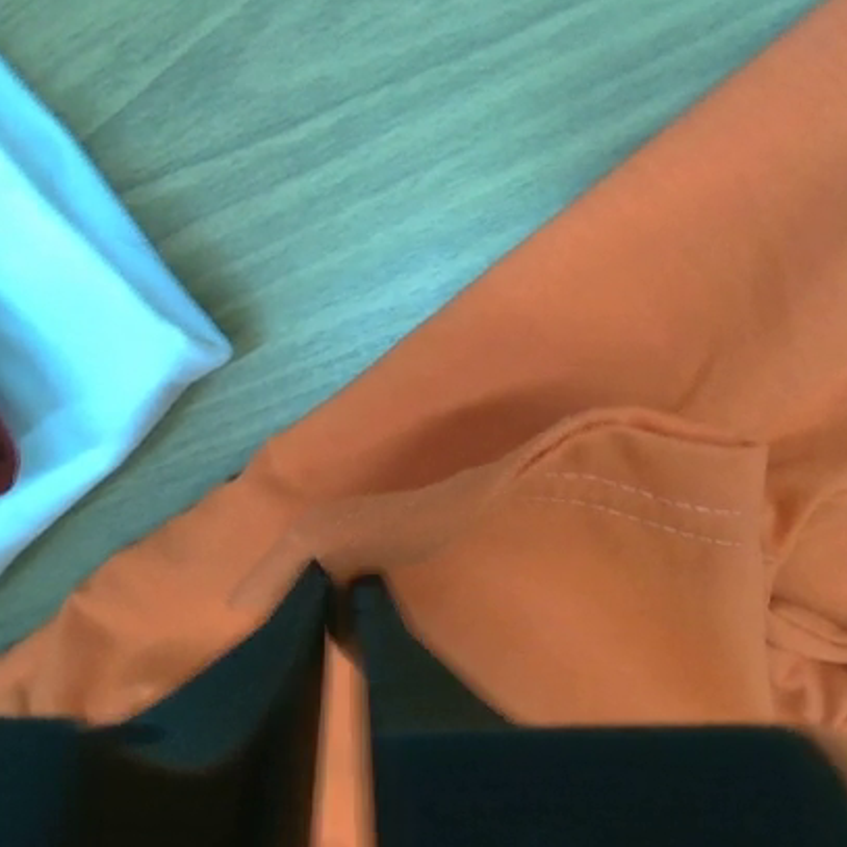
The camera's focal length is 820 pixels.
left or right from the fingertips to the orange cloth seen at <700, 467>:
right
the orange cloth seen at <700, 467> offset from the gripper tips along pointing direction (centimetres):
3.6
